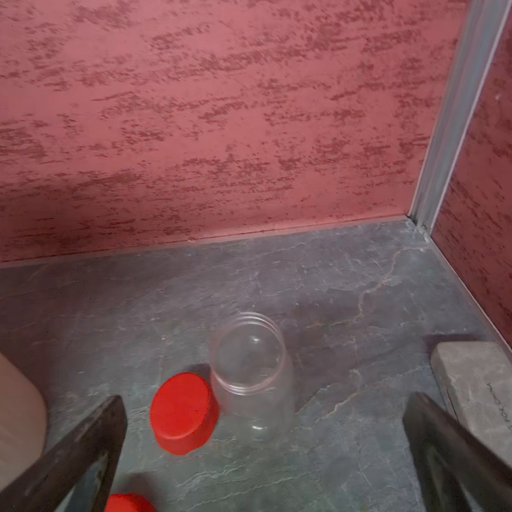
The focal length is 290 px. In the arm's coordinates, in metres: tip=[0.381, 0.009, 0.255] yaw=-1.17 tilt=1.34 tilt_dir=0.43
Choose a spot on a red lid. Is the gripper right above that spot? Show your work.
Red lid: pixel (183, 408)
Spot straight below the gripper: below the image
Error right in the image ~ -0.107 m
Error up in the image ~ 0.091 m
Image right, in the arm's axes = (cos(yaw), sin(yaw)) = (cos(-1.17), sin(-1.17)) = (0.390, -0.921)
Image up, in the arm's axes = (-sin(yaw), cos(yaw)) = (0.921, 0.390)
Move = error right * image right + error up * image up = -0.107 * (0.390, -0.921) + 0.091 * (0.921, 0.390) = (0.042, 0.134) m
New position = tip + move = (0.381, 0.009) + (0.042, 0.134) = (0.423, 0.143) m
Length of the move = sqrt(0.042**2 + 0.134**2) = 0.140 m
Lined up (within 0.02 m)? 0.140 >= 0.02, so no
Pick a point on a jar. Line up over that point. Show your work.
Jar: pixel (251, 367)
Spot straight below the gripper: below the image
Error right in the image ~ -0.023 m
Error up in the image ~ 0.081 m
Image right, in the arm's axes = (cos(yaw), sin(yaw)) = (cos(-1.17), sin(-1.17)) = (0.390, -0.921)
Image up, in the arm's axes = (-sin(yaw), cos(yaw)) = (0.921, 0.390)
Move = error right * image right + error up * image up = -0.023 * (0.390, -0.921) + 0.081 * (0.921, 0.390) = (0.066, 0.053) m
New position = tip + move = (0.381, 0.009) + (0.066, 0.053) = (0.447, 0.062) m
Length of the move = sqrt(0.066**2 + 0.053**2) = 0.085 m
Lined up already (within 0.02 m)? 0.085 >= 0.02, so no
